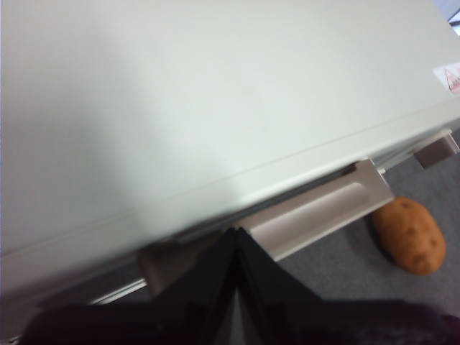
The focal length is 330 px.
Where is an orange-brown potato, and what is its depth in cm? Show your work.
Pixel: (411, 236)
Edges: (388, 252), (435, 221)
Size in the image = sqrt((435 - 388)**2 + (252 - 221)**2) = 56 px
Real size ~ 6.2 cm
Distance from the camera = focal length * real size / size in the image = 330 * 6.2 / 56 = 36.5 cm
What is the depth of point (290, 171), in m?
0.14
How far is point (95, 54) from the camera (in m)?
0.14
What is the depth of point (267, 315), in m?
0.07
